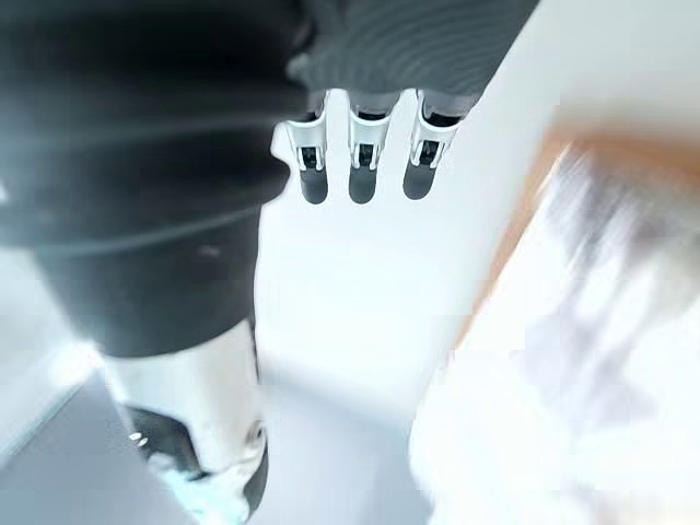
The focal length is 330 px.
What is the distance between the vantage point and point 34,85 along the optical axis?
4.2cm

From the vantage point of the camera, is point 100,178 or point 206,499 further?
point 206,499

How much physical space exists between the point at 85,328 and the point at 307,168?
0.12m

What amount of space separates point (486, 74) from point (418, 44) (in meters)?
0.02

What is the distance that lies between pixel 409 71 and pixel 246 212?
44 millimetres

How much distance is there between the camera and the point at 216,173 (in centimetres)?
5.8

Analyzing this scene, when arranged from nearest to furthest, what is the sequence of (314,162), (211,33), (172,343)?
(211,33) < (172,343) < (314,162)

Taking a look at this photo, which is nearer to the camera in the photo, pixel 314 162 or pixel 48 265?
pixel 48 265

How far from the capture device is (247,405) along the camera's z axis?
0.09 m

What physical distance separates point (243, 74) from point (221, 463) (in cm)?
8.8

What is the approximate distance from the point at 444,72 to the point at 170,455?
0.358 feet

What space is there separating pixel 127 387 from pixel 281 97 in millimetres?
70

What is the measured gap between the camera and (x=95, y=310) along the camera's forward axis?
0.06 meters

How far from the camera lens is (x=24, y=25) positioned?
0.04 metres

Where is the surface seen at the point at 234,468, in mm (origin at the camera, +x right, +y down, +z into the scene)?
(-28, 51, 88)

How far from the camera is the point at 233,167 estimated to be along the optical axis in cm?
6.0

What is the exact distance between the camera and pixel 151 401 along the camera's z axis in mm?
75

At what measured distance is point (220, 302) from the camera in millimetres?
72

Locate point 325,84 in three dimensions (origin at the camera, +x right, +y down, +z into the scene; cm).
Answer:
(-0.3, -3.8, 6.6)

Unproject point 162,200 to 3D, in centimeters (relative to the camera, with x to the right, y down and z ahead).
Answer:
(-2.9, -1.2, 5.4)

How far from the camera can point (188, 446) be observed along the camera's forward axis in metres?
0.08

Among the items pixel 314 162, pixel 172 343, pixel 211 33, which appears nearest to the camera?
pixel 211 33

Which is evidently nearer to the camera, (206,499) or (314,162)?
(206,499)
